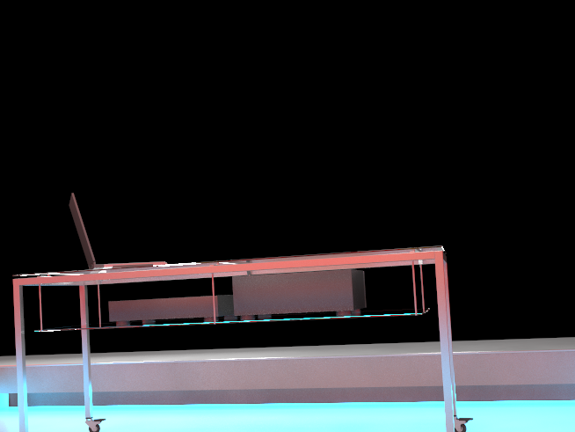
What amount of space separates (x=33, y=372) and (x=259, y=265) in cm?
208

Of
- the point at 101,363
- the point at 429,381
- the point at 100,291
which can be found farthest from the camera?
the point at 100,291

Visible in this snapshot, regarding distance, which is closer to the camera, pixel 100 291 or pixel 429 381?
pixel 429 381

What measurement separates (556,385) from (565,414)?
0.44 meters

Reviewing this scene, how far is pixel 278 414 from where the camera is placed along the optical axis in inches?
143

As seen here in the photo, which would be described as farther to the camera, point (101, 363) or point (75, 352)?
point (75, 352)

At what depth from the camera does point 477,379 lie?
3.62 meters

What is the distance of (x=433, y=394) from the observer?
3.85 metres

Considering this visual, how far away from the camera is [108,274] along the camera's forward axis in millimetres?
2748

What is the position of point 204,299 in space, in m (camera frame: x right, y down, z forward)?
(-0.30, 0.31, 2.82)

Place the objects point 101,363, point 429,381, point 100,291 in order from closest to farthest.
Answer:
point 429,381 → point 101,363 → point 100,291

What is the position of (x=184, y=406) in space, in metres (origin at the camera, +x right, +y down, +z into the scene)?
(-0.55, 1.01, 4.06)

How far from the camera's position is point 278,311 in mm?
2760

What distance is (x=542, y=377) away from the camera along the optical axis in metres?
3.57

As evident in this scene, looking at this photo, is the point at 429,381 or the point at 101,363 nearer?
the point at 429,381

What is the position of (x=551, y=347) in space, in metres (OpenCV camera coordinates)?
(1.23, 0.62, 3.74)

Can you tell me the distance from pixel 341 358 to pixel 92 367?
1329 mm

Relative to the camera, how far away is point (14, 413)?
4.03m

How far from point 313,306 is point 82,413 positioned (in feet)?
5.90

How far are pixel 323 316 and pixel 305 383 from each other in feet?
3.85

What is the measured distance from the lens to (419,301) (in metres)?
4.50

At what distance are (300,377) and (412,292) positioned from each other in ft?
3.35

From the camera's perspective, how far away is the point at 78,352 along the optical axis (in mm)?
4930
